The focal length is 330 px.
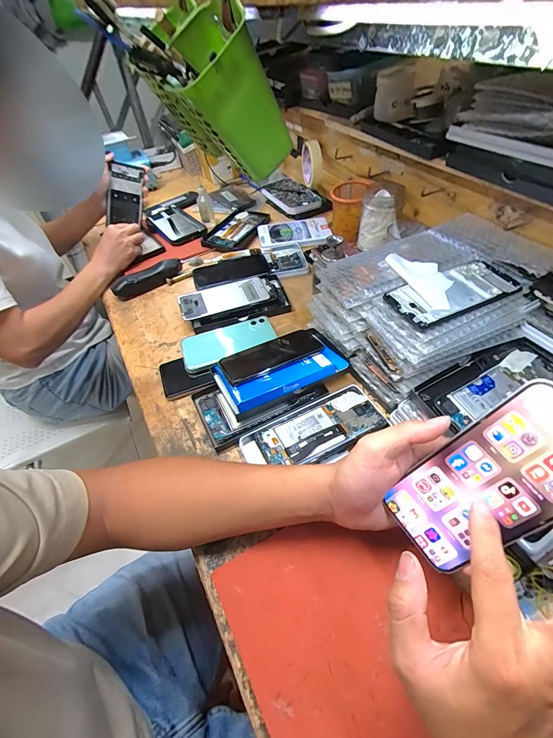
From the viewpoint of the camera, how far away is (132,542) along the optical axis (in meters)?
0.331

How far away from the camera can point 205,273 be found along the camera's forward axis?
0.652 meters

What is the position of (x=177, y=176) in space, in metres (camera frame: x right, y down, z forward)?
(-0.302, -0.583, 1.010)

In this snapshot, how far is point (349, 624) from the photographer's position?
0.302m

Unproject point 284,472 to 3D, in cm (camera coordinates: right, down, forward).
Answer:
(0.7, 9.7, 31.4)

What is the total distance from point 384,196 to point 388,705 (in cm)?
65.6

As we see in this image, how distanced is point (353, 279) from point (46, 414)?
70.2 centimetres

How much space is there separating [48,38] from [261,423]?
5.236ft

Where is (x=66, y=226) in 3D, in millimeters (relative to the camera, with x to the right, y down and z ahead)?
(-461, -314, 732)

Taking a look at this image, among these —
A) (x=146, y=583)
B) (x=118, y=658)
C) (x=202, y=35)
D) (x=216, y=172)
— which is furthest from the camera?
(x=216, y=172)

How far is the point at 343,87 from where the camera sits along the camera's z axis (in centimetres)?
58.3

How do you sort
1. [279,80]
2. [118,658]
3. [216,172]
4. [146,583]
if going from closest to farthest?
1. [118,658]
2. [146,583]
3. [279,80]
4. [216,172]

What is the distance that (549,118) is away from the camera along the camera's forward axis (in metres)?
0.328

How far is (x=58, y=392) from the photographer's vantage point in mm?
703

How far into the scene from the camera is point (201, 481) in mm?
328

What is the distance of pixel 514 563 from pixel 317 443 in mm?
220

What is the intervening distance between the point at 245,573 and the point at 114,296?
0.536 meters

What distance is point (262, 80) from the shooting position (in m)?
0.290

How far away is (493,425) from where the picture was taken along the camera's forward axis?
0.795ft

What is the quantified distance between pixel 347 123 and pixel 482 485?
2.044ft

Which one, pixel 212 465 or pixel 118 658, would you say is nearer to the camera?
pixel 212 465

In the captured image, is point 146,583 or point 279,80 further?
point 279,80

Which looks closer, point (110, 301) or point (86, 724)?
point (86, 724)
